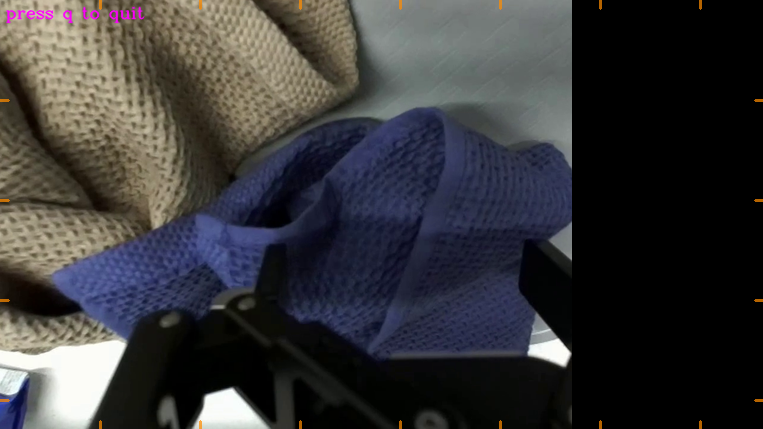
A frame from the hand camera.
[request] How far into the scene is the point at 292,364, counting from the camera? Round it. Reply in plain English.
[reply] The range from the camera to the point at 292,364 is 9 centimeters.
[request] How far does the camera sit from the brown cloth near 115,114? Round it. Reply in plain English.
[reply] The camera sees the brown cloth near 115,114 at a depth of 17 centimeters.
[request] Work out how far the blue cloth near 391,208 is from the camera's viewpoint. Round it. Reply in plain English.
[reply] In camera coordinates, the blue cloth near 391,208 has a depth of 17 centimeters.
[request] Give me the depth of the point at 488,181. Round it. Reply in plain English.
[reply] From where the picture was taken, the point at 488,181 is about 15 centimeters away.
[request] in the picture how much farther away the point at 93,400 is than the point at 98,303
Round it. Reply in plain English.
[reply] Behind the point at 98,303, at a greater camera distance, sits the point at 93,400, by 19 centimeters.
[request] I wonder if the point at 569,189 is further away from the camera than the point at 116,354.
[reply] no
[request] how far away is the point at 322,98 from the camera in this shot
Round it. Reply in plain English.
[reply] The depth of the point at 322,98 is 16 centimeters.
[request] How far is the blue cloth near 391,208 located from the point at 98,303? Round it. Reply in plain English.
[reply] The distance from the blue cloth near 391,208 to the point at 98,303 is 12 centimeters.
